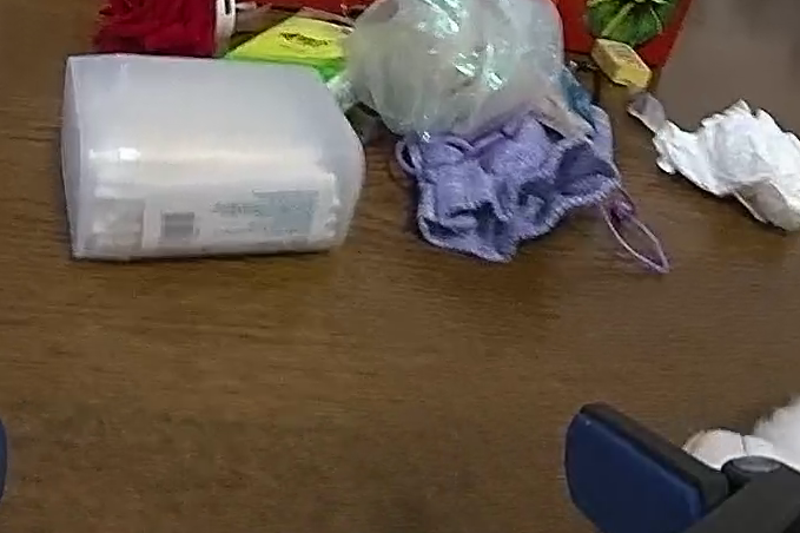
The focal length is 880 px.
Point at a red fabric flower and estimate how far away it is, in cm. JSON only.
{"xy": [158, 11], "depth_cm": 34.3}
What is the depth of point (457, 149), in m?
0.313
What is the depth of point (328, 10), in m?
0.434
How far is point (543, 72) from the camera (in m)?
0.310
